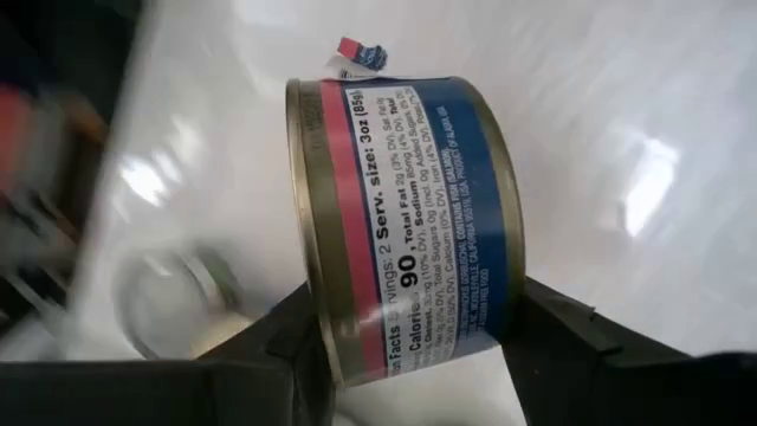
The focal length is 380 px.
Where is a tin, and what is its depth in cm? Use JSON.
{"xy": [402, 219], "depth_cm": 7.2}
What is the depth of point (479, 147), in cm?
7.9
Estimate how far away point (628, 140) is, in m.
0.193
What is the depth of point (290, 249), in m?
0.268
